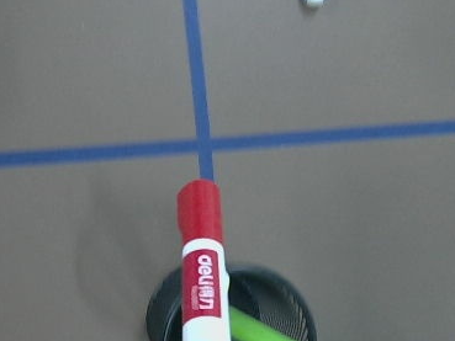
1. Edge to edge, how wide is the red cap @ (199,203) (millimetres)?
16 mm
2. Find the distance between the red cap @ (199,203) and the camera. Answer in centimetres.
21.3 cm
